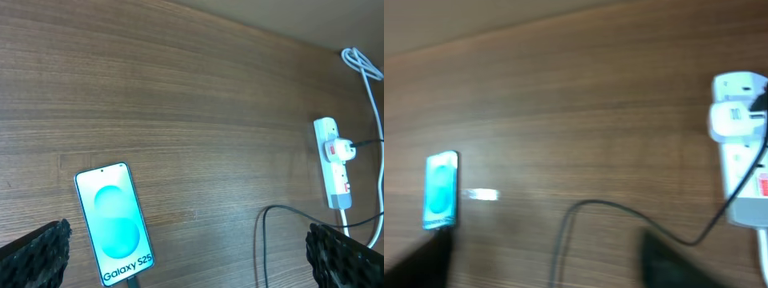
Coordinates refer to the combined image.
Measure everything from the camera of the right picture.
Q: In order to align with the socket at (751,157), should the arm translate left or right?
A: Right
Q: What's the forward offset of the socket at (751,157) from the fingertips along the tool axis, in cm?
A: ~22.2cm
